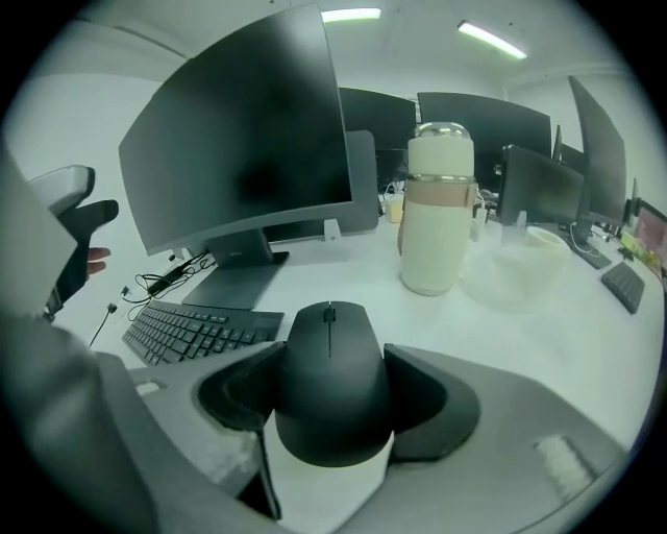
Q: camera-to-pixel (x=391, y=231) minus camera-to-keyboard at pixel (x=197, y=329)? Round it.
A: Pixel (x=391, y=231) sits 9 inches further back.
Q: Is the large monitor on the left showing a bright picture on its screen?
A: No, its screen is dark.
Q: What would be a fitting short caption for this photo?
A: A gripper around a computer mouse at an office desk
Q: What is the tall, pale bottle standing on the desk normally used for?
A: It is normally used for holding and carrying a drink.
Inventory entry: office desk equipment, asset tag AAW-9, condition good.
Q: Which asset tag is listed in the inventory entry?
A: AAW-9
